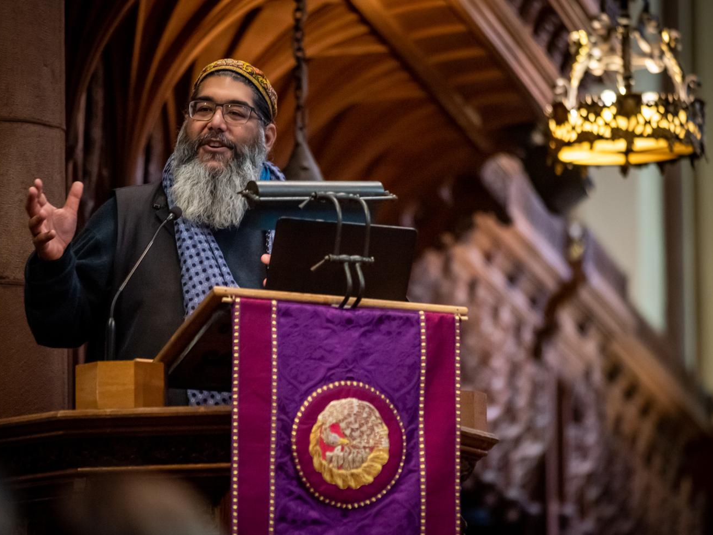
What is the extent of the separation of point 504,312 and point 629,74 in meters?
6.04

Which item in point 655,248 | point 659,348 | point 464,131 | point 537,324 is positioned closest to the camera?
point 464,131

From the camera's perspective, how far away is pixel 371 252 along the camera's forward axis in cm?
596

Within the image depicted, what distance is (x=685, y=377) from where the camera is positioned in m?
27.4

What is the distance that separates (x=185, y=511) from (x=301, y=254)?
1.95 feet

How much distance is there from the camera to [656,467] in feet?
82.1

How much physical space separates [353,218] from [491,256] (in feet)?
44.9

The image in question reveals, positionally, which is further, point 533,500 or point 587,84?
point 533,500

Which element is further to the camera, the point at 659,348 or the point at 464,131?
the point at 659,348

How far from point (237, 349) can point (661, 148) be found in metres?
8.13

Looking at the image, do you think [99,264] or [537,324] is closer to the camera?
[99,264]

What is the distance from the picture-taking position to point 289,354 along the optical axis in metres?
5.85

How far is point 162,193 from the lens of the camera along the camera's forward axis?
732 cm

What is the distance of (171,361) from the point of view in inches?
240

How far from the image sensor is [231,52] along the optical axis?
1407cm

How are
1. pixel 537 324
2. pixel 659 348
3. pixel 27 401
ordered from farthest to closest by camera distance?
pixel 659 348 → pixel 537 324 → pixel 27 401

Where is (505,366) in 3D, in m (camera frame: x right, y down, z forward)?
(1.00, 0.66, 18.88)

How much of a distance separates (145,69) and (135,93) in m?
0.14

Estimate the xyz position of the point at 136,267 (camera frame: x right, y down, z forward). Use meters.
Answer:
(-0.53, 0.00, 6.83)

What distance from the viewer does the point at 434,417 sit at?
6136 mm

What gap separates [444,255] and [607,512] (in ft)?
13.8

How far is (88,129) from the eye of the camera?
38.0ft

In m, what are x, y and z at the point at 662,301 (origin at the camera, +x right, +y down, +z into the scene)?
(3.35, 0.38, 30.97)
